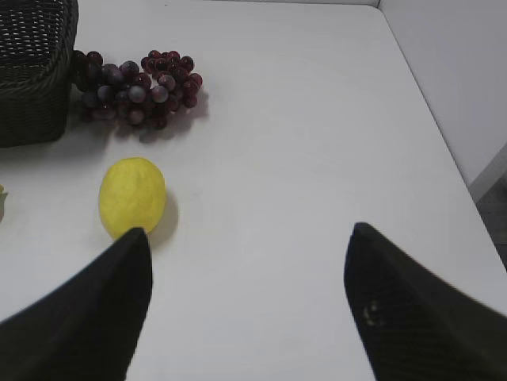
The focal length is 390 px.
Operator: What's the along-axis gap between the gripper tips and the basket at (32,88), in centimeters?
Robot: ~27.4 centimeters.
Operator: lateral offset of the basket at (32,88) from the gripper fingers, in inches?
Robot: Left 7.9 inches.
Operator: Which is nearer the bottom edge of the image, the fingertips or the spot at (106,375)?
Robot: The spot at (106,375).
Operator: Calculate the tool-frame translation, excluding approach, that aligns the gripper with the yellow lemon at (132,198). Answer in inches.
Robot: Left 4.1 inches / down 3.5 inches.
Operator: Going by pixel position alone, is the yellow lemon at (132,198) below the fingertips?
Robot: No.
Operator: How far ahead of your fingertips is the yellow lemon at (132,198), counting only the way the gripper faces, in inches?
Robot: ~8.4 inches.
